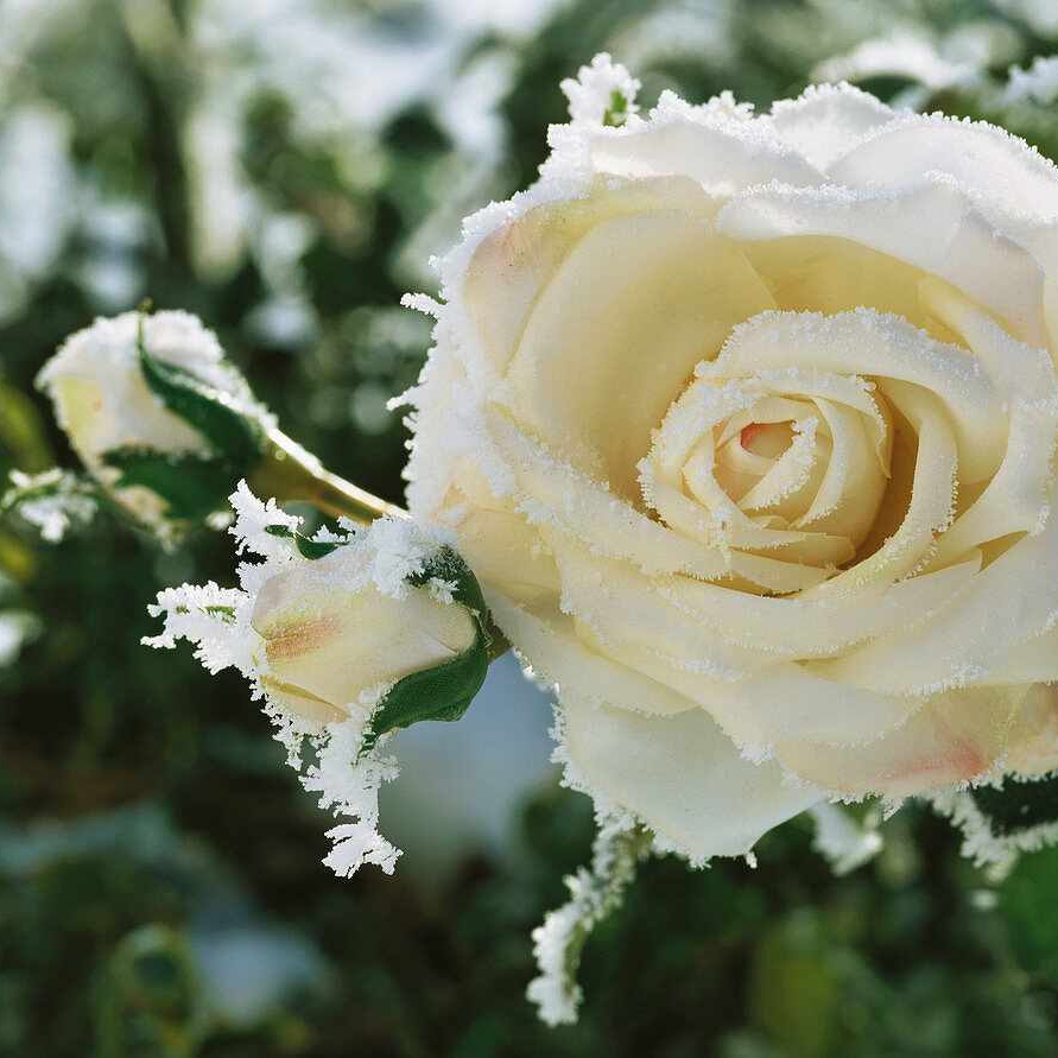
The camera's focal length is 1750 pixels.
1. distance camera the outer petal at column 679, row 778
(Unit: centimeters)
In this image, the depth of the outer petal at column 679, row 778 is roughly 19.7cm.
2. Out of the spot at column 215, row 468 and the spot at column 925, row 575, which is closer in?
Of the spot at column 215, row 468 and the spot at column 925, row 575, the lower depth value goes to the spot at column 925, row 575.
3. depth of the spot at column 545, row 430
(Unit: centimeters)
From the lens, the spot at column 545, row 430 is about 19.3cm away.
